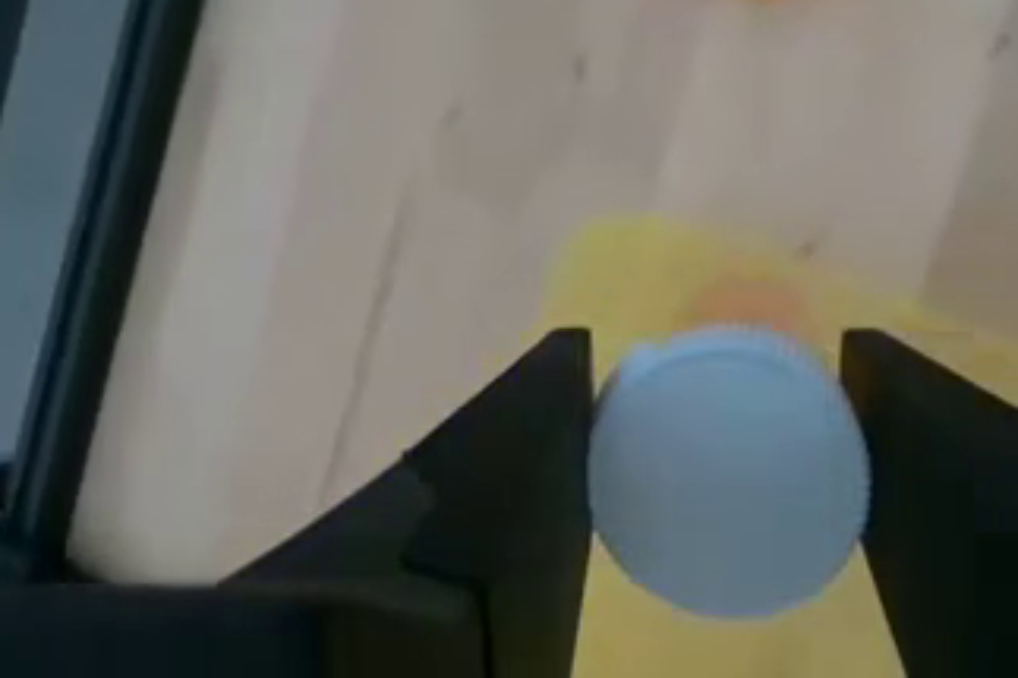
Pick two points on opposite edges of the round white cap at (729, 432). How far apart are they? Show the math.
Actual size ≈ 2.6 cm
Edge pixels: (729, 329), (729, 616)
Size in pixels = 616 − 329 = 287 px
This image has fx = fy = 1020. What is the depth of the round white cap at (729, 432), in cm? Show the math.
Distance = focal length × actual size / size in pixels = 1020 × 2.6 / 287 = 9.2 cm
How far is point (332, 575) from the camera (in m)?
0.06
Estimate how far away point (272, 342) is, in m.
0.40
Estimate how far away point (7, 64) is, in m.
1.57
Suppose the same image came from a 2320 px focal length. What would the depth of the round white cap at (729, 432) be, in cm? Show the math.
Distance = focal length × actual size / size in pixels = 2320 × 2.6 / 287 = 21.0 cm
